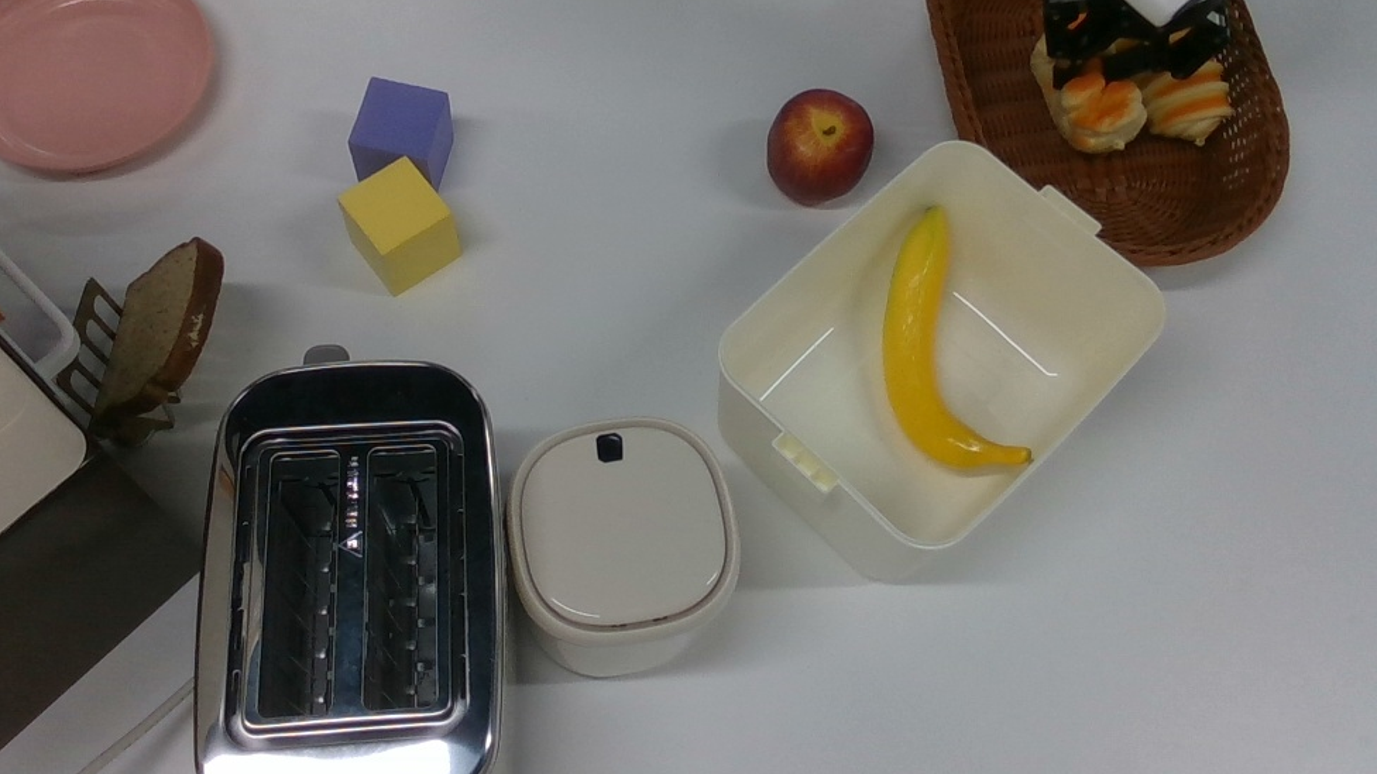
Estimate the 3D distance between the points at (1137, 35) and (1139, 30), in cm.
0.6
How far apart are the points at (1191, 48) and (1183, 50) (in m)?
0.007
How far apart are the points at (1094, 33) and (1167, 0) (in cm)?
15.7
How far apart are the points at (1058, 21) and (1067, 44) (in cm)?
3.9
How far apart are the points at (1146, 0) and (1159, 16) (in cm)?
1.2
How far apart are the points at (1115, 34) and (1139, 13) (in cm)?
4.6
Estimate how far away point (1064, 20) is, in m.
0.889
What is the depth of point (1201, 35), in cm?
89.4
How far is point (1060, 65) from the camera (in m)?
0.946
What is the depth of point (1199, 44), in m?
0.893
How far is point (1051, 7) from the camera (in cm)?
87.8
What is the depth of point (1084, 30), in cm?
92.6
